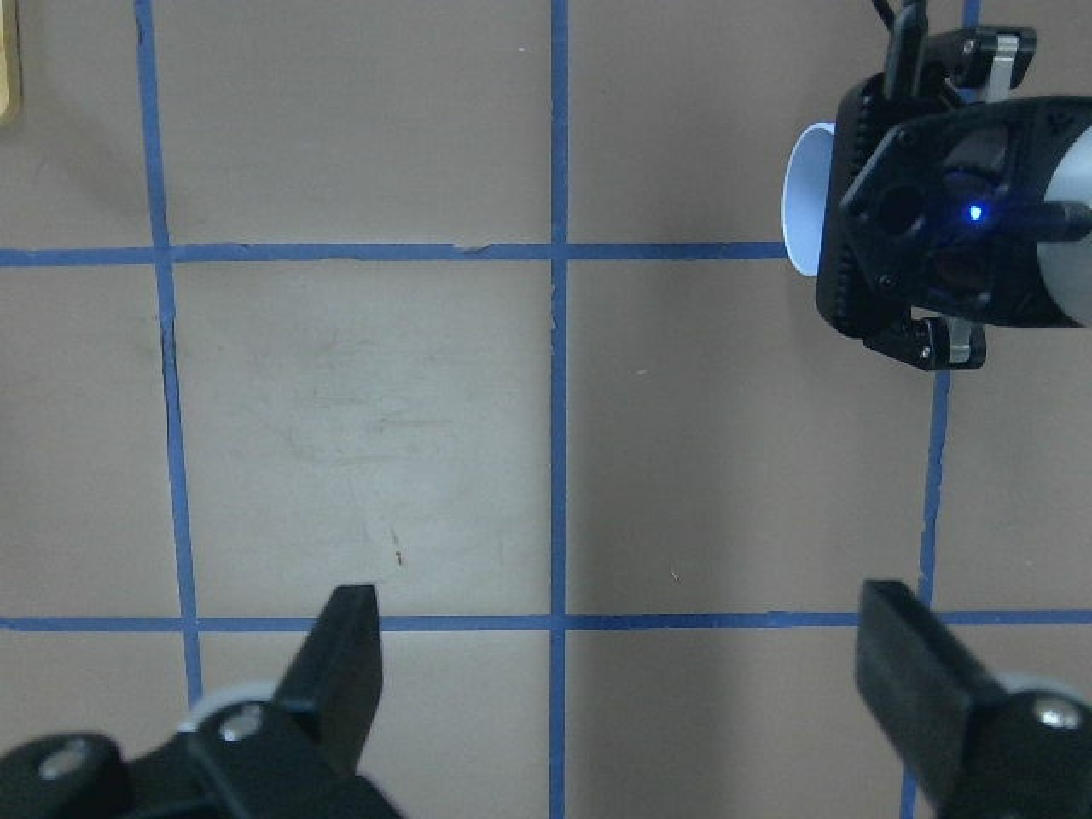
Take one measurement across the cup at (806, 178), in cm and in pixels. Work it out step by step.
Physical span ≈ 7.8 cm
Edge pixels: (795, 268), (813, 123)
Span in pixels = sqrt((813 - 795)^2 + (268 - 123)^2) = 146 px
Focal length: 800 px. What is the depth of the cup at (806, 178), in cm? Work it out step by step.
Distance from the camera = focal length * physical span / span in pixels = 800 * 7.8 / 146 = 42.7 cm
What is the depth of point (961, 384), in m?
0.50
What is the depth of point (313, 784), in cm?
8.2
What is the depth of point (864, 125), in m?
0.31
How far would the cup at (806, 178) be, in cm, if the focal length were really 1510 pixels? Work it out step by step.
Distance from the camera = focal length * physical span / span in pixels = 1510 * 7.8 / 146 = 80.7 cm
